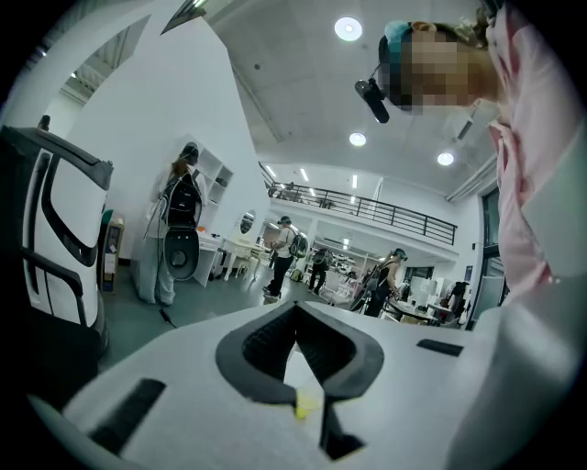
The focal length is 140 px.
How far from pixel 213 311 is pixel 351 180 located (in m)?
6.38

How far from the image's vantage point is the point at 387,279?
188.4cm

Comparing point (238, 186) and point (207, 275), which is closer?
point (207, 275)

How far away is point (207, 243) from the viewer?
1.71 meters

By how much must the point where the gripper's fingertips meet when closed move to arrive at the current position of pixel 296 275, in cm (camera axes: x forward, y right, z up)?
(437.1, 11.0, -131.6)

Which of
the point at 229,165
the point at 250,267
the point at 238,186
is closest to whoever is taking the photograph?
the point at 229,165

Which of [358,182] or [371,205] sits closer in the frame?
[371,205]

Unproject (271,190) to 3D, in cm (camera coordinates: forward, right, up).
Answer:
(605.2, -95.9, 200.3)

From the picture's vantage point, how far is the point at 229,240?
2570 millimetres

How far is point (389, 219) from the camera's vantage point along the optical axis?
421.1 cm

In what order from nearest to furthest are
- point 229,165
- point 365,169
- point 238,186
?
point 229,165 → point 238,186 → point 365,169

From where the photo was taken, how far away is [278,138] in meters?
5.69

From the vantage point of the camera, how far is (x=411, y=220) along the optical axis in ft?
13.05

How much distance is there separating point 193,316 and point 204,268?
0.87 meters

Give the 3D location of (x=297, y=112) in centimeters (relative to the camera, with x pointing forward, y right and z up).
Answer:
(428.4, 17.2, 469.2)

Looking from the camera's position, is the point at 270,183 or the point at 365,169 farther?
the point at 270,183

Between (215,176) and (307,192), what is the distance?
4.32 m

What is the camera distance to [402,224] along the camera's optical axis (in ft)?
13.41

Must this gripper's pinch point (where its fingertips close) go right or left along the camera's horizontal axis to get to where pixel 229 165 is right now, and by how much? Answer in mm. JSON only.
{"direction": "left", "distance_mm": 1095}

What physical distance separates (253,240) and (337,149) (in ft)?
16.19

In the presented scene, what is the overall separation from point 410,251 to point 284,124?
7.01 meters

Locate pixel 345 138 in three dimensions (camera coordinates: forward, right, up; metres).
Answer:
(4.729, 2.104, 3.903)

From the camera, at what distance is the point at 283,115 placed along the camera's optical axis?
4552 millimetres

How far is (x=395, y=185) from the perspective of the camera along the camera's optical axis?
4.60 m

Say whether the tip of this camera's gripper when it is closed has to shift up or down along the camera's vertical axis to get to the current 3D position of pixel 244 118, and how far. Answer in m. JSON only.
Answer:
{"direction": "up", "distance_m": 2.182}

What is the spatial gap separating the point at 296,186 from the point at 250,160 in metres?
3.41

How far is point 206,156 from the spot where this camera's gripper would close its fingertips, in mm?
2295
